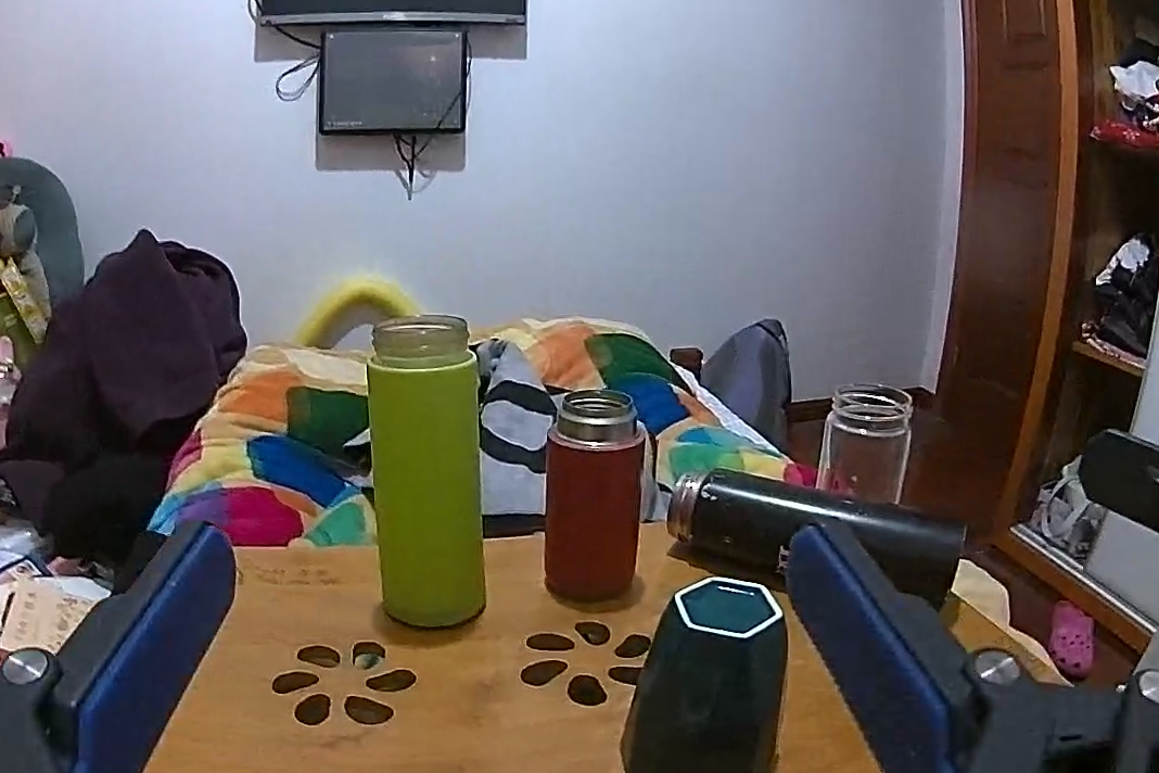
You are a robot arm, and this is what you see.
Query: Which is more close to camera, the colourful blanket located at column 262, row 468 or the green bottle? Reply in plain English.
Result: The green bottle is closer to the camera.
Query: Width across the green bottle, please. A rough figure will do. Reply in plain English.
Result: Around 60 mm across.
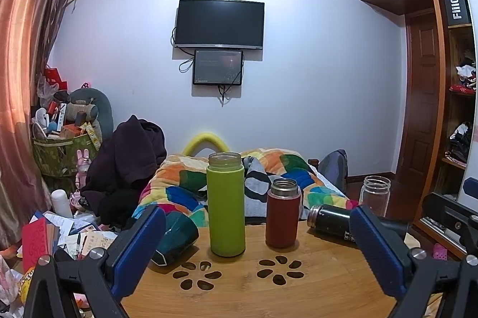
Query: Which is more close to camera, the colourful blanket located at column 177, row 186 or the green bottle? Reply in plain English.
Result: The green bottle is closer to the camera.
